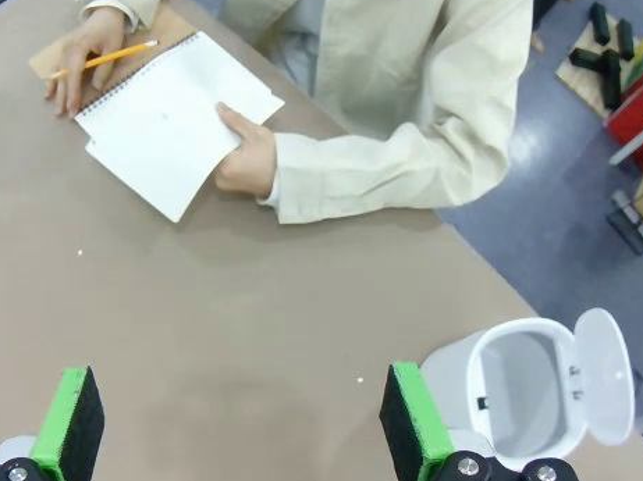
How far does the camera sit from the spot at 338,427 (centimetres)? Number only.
50.0
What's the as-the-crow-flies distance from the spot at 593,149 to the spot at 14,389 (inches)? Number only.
82.4
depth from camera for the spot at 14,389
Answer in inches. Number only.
17.8
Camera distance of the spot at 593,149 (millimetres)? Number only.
1863
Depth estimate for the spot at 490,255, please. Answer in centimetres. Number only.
161.6
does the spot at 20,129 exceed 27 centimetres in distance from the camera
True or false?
True.
